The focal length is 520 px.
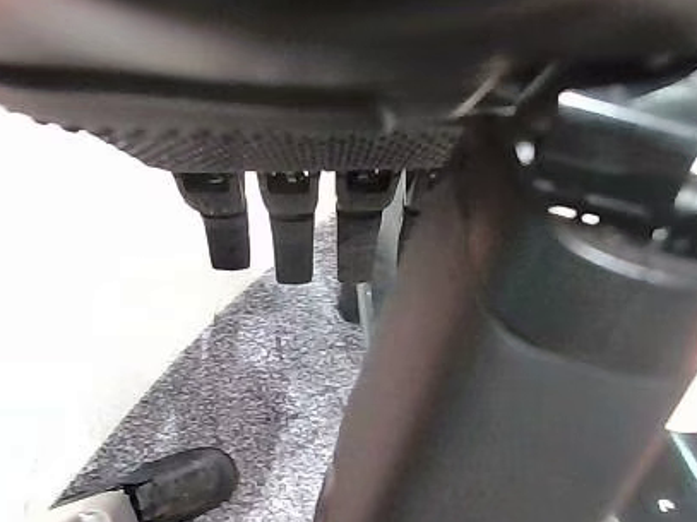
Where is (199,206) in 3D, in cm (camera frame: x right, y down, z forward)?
(-3.9, -1.4, 13.4)

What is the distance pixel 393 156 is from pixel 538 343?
0.115 ft

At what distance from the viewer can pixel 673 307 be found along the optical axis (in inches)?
2.29

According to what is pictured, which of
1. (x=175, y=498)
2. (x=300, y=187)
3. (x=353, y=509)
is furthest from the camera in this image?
(x=175, y=498)

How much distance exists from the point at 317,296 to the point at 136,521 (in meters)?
0.310

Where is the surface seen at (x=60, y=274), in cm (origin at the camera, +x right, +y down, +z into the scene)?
(-33.4, 1.6, 58.0)

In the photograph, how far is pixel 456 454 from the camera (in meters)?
0.068

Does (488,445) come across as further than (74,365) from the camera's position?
No

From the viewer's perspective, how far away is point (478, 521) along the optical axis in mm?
73

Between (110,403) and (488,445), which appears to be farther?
(110,403)

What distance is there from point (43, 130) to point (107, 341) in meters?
0.277

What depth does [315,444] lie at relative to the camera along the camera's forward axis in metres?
0.579

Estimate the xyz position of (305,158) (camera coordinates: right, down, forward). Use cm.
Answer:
(-0.7, -1.6, 8.3)

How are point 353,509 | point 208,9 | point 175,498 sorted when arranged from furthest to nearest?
point 175,498
point 353,509
point 208,9

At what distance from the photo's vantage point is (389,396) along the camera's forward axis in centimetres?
7.7

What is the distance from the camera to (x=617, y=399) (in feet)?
0.208

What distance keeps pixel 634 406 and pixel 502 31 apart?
0.046 metres

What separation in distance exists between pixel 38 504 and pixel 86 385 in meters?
0.128

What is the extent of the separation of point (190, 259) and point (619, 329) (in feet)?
1.998

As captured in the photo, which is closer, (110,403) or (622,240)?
(622,240)

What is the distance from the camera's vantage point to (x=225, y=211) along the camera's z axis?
140 mm

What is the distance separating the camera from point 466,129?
0.068 metres

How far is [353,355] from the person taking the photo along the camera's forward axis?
24.37 inches
